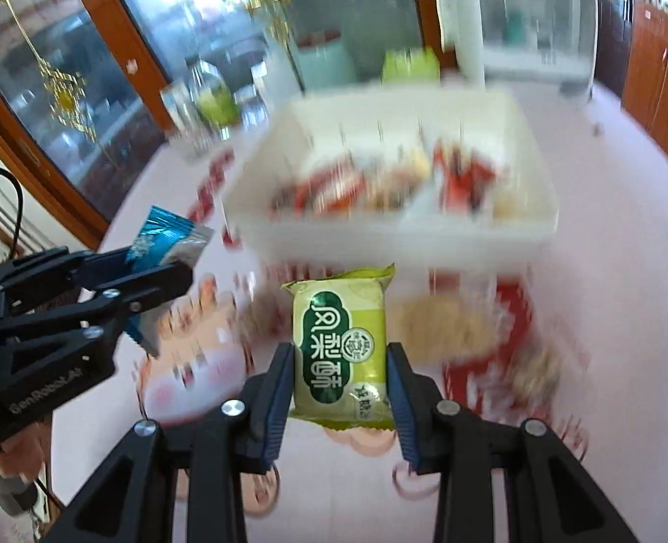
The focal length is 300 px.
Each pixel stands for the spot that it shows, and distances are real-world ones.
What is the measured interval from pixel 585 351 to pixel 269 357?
0.992 feet

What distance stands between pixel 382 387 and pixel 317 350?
0.029m

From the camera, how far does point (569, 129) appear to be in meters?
0.336

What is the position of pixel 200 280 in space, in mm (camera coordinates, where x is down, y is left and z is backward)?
(12, 171, -359)

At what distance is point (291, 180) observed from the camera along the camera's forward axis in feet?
1.324

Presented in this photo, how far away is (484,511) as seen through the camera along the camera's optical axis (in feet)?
0.128

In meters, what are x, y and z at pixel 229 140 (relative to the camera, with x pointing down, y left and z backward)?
(-0.267, 0.215, -0.548)

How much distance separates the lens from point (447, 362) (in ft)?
0.705

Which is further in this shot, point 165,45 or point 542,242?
point 165,45

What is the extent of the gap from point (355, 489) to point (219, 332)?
0.698 feet

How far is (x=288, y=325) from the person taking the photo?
0.286 meters

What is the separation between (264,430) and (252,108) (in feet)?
2.058

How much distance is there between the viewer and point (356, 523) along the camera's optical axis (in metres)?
0.179

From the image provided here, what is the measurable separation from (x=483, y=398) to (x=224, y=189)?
45.5 centimetres

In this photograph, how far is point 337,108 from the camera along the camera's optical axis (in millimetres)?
380

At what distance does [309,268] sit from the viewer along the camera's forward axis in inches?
12.66

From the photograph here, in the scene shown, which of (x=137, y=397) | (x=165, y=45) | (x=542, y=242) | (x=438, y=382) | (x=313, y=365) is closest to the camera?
(x=313, y=365)

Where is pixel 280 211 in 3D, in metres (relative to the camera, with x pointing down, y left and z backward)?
(-0.076, 0.068, -0.372)

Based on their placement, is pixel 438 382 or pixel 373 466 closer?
pixel 373 466

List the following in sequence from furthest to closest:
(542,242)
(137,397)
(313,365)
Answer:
(137,397)
(542,242)
(313,365)

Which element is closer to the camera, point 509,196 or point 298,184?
point 509,196

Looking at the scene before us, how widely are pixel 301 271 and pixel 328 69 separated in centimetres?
38.6

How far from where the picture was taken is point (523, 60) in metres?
0.307
